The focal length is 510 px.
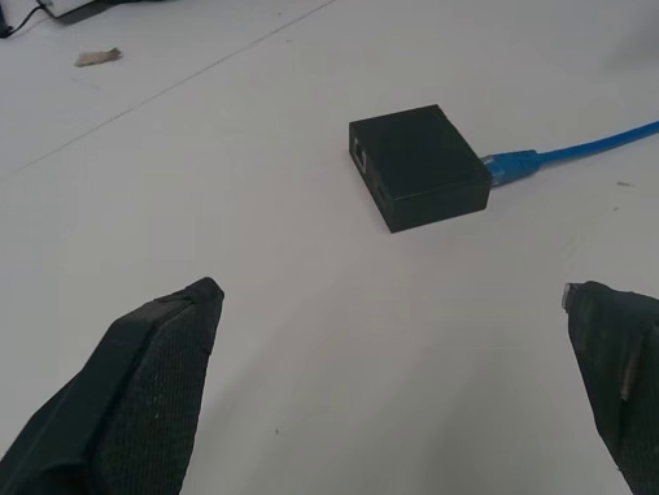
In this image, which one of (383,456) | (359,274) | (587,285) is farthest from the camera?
(359,274)

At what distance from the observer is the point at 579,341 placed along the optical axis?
0.095 m

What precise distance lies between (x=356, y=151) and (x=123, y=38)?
0.211 metres

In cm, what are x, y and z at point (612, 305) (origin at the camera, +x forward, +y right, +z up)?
(8.2, 4.7, -1.0)

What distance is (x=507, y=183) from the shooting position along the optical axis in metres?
0.229

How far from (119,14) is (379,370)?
0.334 meters

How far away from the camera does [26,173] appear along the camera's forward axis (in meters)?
0.262

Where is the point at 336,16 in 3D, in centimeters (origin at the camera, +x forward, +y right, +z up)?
(34.9, 0.5, 15.8)

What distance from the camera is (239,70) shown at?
312 mm

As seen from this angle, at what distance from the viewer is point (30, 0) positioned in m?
0.388

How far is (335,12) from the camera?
1.160 ft

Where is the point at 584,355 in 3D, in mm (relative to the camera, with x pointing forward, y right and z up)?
(92, 47, -20)

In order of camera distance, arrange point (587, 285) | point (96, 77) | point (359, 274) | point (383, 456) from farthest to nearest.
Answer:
point (96, 77)
point (359, 274)
point (383, 456)
point (587, 285)

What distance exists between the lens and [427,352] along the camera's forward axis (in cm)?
17.2

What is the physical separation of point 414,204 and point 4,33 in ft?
1.063

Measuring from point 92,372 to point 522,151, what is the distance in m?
0.206

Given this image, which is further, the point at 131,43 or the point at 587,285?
the point at 131,43

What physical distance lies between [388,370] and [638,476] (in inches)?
3.86

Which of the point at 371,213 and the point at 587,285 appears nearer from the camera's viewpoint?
the point at 587,285

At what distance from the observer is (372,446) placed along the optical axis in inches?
5.89

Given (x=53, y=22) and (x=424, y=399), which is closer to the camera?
(x=424, y=399)

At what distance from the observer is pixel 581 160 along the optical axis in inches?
9.20

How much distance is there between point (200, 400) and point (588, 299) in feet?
0.238
